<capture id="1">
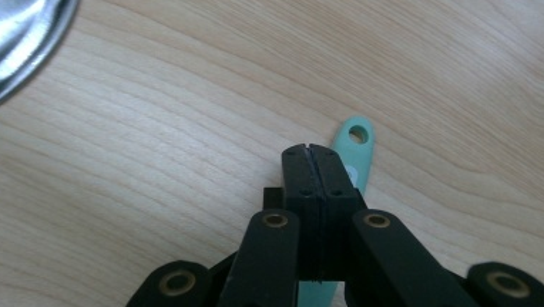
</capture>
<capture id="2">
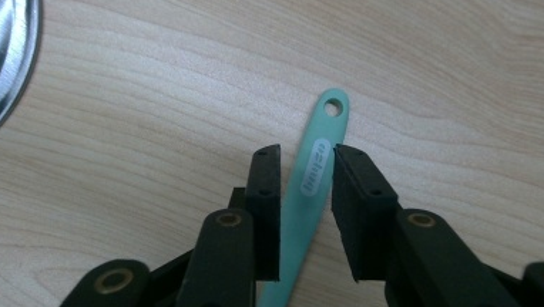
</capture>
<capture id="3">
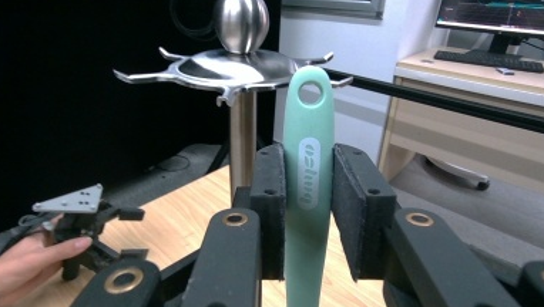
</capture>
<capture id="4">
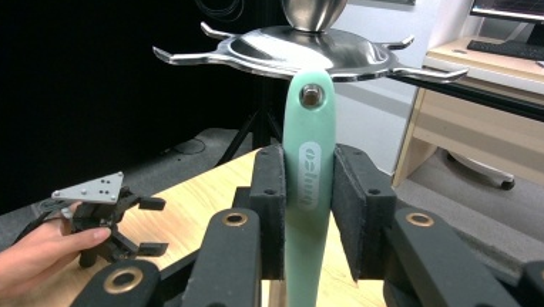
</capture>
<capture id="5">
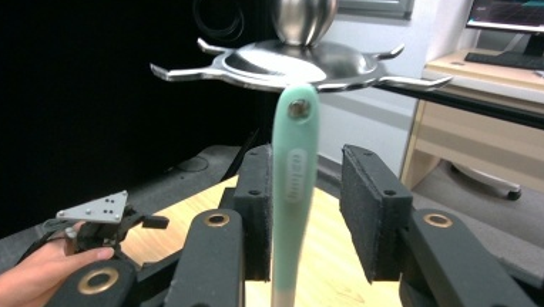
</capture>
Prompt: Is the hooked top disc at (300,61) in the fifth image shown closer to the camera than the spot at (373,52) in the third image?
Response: Yes

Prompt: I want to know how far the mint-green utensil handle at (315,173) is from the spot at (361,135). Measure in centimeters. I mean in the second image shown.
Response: 2.7 cm

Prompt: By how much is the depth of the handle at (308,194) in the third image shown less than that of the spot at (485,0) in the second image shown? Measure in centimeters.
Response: 3.0 cm

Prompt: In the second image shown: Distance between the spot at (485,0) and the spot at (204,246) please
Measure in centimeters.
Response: 15.9 cm

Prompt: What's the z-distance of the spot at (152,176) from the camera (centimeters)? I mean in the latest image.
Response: 192.9 cm

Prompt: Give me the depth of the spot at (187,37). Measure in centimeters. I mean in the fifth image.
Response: 160.2 cm

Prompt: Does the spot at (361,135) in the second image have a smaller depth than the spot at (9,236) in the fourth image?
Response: Yes

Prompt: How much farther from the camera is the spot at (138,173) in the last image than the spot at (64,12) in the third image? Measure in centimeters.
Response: 47.4 cm

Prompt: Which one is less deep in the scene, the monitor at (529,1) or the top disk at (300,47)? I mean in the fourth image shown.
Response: The top disk

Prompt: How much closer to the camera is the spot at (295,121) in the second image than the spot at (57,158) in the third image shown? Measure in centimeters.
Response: 130.5 cm

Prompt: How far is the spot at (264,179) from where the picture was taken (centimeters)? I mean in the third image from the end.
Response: 8.3 cm

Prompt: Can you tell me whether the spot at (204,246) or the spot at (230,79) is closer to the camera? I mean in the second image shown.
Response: The spot at (204,246)

